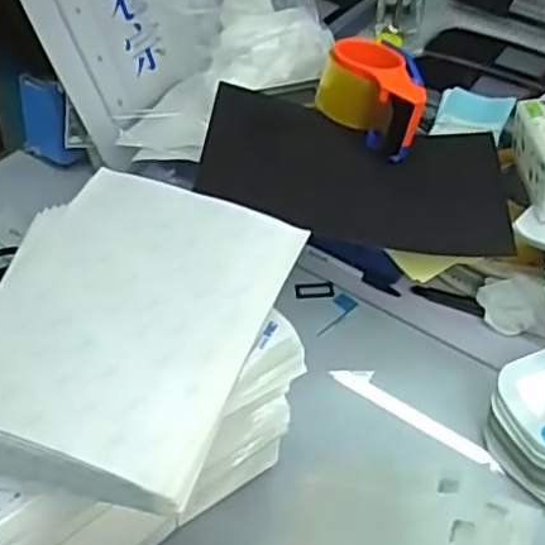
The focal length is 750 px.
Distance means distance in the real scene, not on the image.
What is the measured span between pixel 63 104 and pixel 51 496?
499mm

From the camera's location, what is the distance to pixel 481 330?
0.747 meters

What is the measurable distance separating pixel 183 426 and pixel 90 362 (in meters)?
0.076

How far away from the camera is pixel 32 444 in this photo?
41.9 cm

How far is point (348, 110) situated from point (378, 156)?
0.189 ft

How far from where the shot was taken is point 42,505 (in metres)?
0.432

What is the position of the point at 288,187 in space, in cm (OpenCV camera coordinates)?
(1.8, -9.0, 80.5)

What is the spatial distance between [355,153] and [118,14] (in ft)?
0.940

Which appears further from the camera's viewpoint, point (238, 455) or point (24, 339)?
point (238, 455)

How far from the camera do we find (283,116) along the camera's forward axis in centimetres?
78.8

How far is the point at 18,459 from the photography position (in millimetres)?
424

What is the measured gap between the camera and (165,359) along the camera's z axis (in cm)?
46.0

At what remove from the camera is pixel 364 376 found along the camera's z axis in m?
0.735

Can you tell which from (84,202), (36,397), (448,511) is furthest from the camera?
(84,202)

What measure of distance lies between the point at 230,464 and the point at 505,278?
1.153ft

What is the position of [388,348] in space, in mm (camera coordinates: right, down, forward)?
(116, 75, 735)

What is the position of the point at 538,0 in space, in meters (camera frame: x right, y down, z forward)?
(0.394, -0.402, 1.102)

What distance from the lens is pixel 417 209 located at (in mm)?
829

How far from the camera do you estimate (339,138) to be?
31.16 inches

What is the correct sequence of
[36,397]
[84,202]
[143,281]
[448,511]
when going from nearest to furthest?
1. [448,511]
2. [36,397]
3. [143,281]
4. [84,202]

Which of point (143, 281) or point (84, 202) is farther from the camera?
point (84, 202)

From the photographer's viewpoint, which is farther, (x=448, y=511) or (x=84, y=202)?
(x=84, y=202)

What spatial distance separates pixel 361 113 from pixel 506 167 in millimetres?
162
